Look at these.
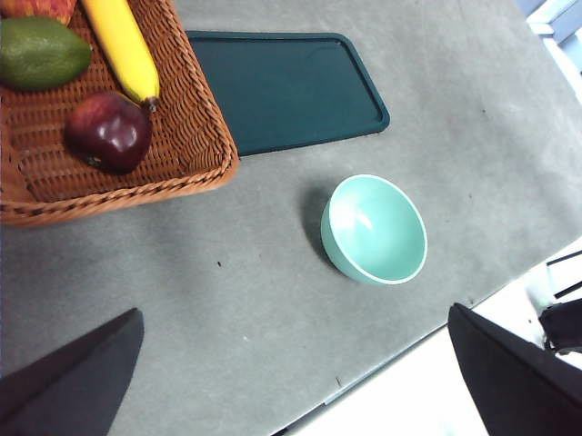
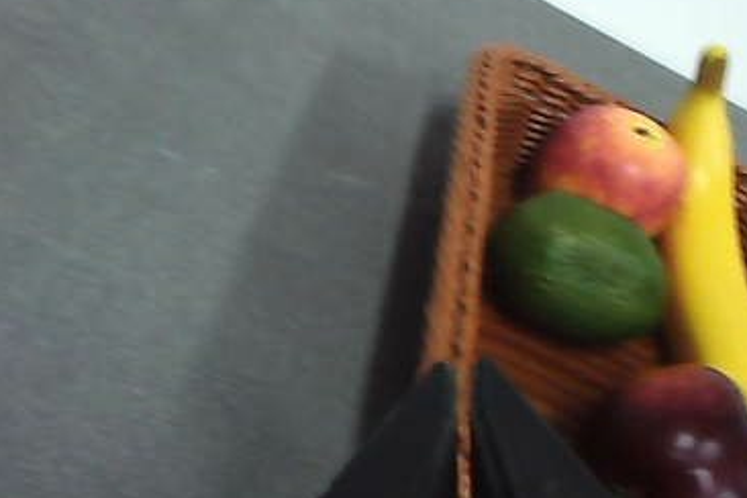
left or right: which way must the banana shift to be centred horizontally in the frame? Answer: left
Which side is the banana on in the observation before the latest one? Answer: left
